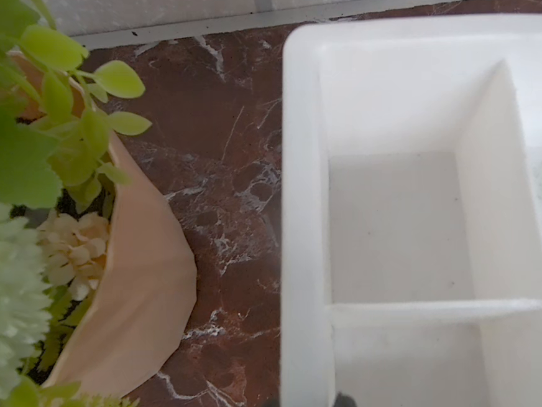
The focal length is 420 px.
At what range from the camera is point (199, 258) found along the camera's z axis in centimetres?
37.9

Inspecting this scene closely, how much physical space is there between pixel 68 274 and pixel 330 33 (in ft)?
0.494

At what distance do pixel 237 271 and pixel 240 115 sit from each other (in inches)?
5.67

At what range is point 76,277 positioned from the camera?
19.9 cm

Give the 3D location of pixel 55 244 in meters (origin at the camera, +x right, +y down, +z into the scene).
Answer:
(-0.094, 0.016, 0.196)

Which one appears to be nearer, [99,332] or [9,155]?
[9,155]

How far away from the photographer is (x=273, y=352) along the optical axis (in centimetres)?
34.5

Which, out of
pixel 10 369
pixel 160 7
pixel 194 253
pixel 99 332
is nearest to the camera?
pixel 10 369

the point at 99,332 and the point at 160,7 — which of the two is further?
the point at 160,7

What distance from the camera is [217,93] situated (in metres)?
0.427

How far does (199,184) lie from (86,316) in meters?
0.226

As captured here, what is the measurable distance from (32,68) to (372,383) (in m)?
0.155

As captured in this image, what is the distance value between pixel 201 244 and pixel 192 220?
0.023 m

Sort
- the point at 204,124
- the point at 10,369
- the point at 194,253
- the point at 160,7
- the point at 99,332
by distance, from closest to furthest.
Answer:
the point at 10,369 → the point at 99,332 → the point at 194,253 → the point at 204,124 → the point at 160,7

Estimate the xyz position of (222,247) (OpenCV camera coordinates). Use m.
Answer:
(-0.041, 0.036, 0.378)

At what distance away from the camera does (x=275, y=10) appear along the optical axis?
0.465 meters

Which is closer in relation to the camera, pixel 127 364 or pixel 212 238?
pixel 127 364

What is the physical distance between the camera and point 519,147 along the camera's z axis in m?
0.124

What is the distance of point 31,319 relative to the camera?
0.379ft

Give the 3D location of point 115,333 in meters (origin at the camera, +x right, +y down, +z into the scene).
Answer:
(-0.074, 0.058, 0.214)

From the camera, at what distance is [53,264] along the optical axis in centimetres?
19.6

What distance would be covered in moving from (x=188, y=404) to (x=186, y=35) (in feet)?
1.107

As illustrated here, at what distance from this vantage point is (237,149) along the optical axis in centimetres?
40.5
